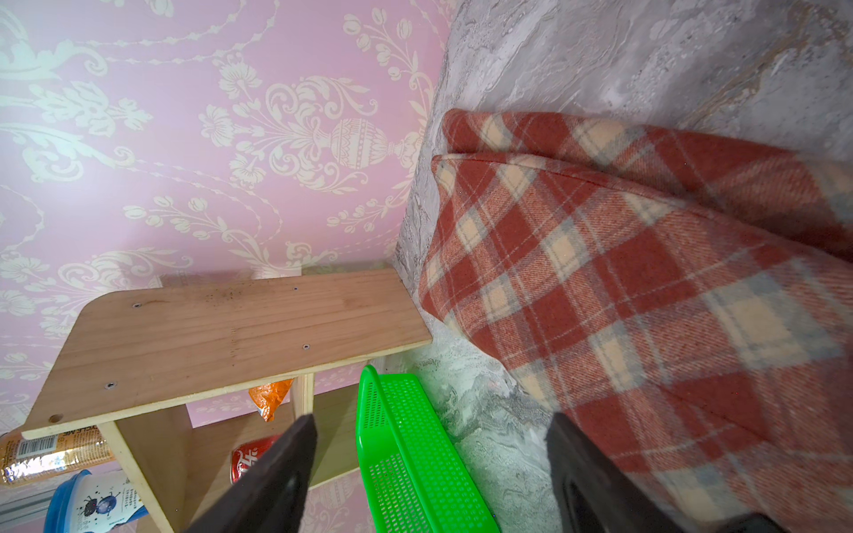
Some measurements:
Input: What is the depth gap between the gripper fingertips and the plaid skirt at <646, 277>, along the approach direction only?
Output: 12.3 cm along the approach axis.
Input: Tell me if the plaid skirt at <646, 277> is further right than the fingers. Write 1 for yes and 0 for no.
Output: 1
